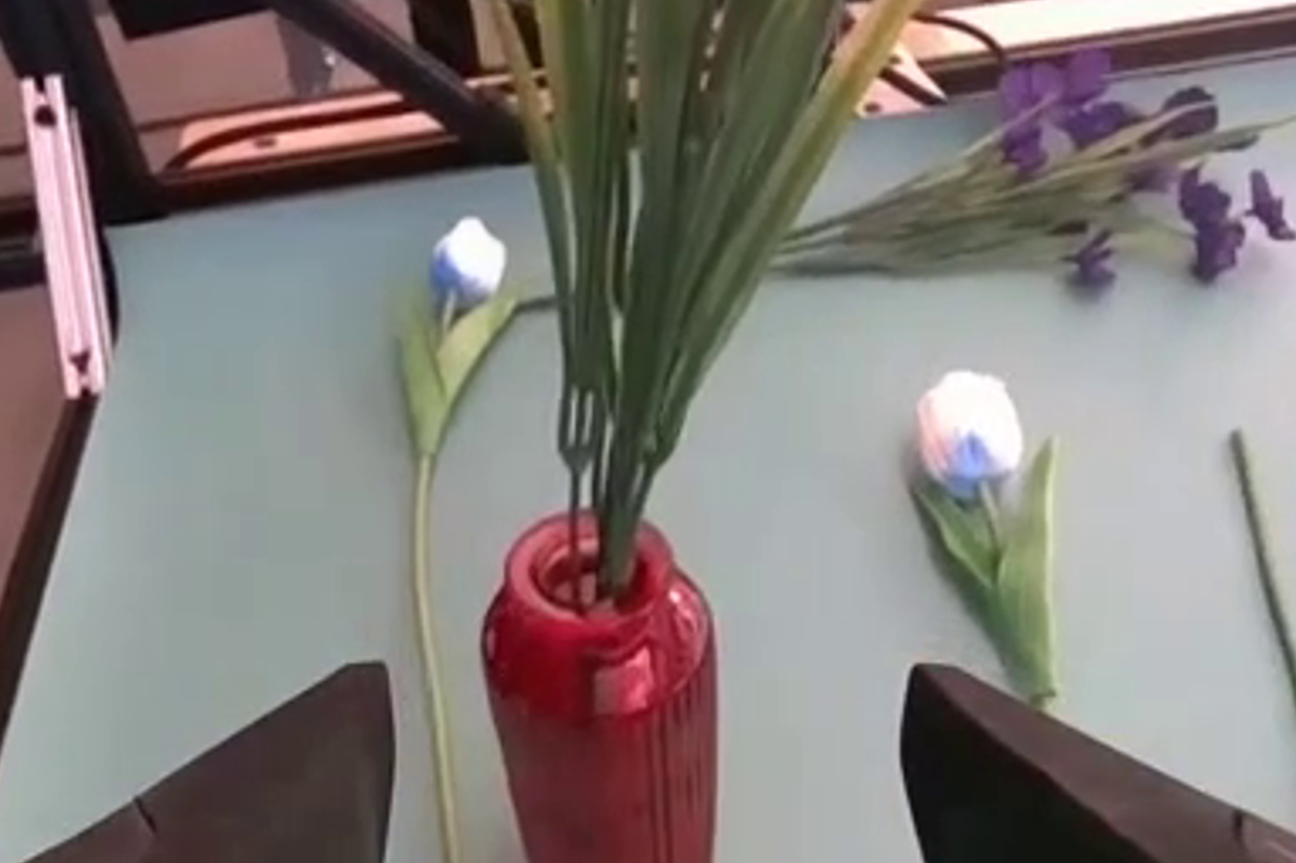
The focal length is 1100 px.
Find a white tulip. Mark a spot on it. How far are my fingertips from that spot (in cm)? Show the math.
Where the fingertips would meet: at (658, 713), depth ≈ 10.9 cm
White tulip: at (969, 438), depth ≈ 39.4 cm
Ahead = object depth - fingertip depth = 39.4 - 10.9 = 28.5 cm
Right of the fingertips ≈ 14.0 cm
Down from the fingertips ≈ -5.1 cm
Distance = √(ahead² + right² + down²) = √(28.5² + 14.0² + (-5.1)²) = 32.2 cm
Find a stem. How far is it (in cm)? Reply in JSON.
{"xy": [421, 495], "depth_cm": 44.1}
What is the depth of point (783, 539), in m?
0.407
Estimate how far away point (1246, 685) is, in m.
0.344
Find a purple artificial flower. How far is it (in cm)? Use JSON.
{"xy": [1263, 208], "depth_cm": 49.1}
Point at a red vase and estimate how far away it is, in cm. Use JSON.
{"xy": [600, 675], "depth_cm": 22.2}
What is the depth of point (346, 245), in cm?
58.1
